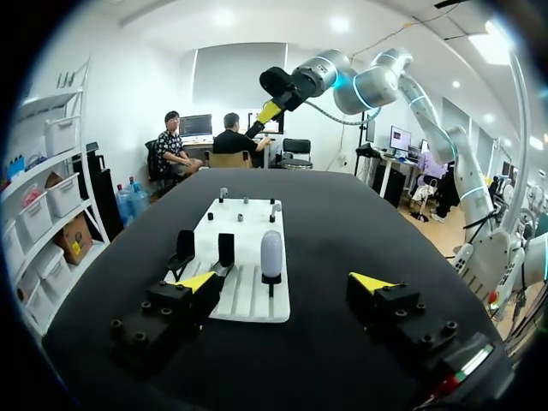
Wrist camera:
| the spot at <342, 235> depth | 0.32 m |
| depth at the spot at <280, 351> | 0.13 m |
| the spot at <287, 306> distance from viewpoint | 0.17 m |
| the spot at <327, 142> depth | 2.80 m |
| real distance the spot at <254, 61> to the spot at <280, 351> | 3.26 m |
